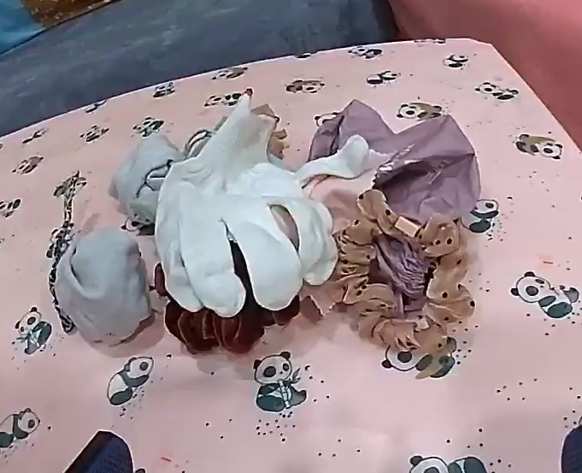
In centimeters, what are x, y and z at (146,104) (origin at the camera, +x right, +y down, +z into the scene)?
(-14.8, -13.5, 51.3)

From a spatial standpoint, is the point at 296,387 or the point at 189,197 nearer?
the point at 296,387

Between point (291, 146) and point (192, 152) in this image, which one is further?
point (291, 146)

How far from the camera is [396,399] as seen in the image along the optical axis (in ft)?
0.757

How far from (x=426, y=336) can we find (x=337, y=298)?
0.048m

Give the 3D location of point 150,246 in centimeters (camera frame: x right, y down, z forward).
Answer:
(-9.5, 0.6, 34.7)

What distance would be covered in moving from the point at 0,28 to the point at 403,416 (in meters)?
0.974

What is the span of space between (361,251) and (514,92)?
0.258 m

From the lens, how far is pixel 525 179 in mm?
325

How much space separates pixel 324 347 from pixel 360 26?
2.160 ft

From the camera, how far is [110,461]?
10.0 cm

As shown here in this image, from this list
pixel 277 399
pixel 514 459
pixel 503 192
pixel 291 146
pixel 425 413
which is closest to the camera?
pixel 514 459

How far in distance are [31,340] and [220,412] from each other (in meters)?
0.149

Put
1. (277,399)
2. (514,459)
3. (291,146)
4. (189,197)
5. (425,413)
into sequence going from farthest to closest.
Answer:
1. (291,146)
2. (189,197)
3. (277,399)
4. (425,413)
5. (514,459)

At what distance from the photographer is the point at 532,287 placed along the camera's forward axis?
0.260 meters

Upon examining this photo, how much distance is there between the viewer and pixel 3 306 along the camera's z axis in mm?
336

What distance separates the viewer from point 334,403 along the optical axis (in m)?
0.236

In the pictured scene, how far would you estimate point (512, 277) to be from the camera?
0.876 ft

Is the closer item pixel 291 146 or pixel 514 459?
pixel 514 459

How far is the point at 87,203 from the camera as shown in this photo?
0.404 m

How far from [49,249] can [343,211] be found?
0.236 metres

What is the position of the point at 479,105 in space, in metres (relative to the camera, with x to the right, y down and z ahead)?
(0.151, -0.109, 0.400)

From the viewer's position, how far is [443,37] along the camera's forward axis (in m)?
0.648
